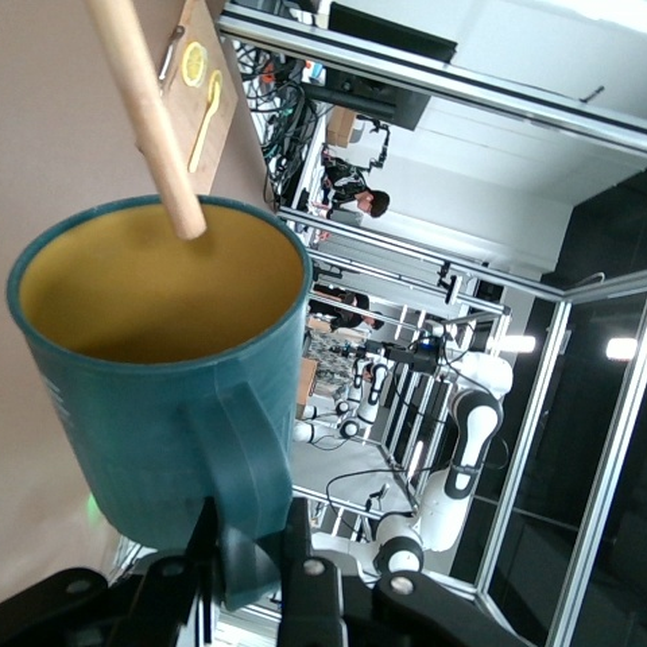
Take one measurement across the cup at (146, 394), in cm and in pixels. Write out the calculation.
Real size ≈ 6.7 cm
Endpoints: (46, 386), (294, 408)
Apparent size = sqrt((294 - 46)^2 + (408 - 386)^2) = 249 px
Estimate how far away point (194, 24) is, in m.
0.74
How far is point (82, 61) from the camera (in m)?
0.53
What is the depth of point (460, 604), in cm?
10.4
